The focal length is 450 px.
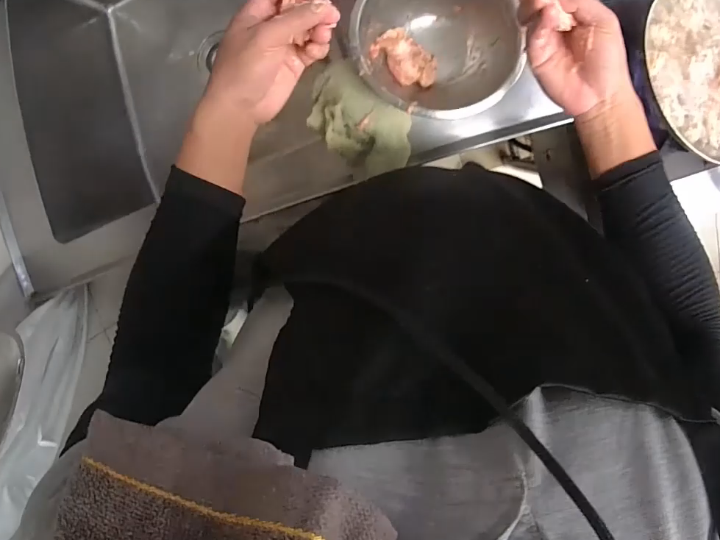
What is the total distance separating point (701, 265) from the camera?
0.308 metres

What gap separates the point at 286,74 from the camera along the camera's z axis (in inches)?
14.07

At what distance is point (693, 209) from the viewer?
131.1cm

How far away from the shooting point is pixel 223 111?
33.1cm

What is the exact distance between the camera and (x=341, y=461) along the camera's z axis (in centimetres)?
17.8

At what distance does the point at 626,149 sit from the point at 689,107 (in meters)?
0.323

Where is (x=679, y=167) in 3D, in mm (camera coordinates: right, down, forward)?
(493, -152, 558)

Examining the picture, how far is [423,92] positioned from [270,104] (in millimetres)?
217

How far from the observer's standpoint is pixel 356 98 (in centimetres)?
45.4

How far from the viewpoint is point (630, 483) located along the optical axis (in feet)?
0.493

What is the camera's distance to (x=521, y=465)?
16.7 centimetres

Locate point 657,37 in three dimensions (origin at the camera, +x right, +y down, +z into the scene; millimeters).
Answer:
(412, -321, 468)

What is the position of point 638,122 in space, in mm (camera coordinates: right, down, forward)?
(233, -121, 313)

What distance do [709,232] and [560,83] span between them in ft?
4.802

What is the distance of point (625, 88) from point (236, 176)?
0.338 m

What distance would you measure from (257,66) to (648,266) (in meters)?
0.341

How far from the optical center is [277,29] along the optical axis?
0.314m
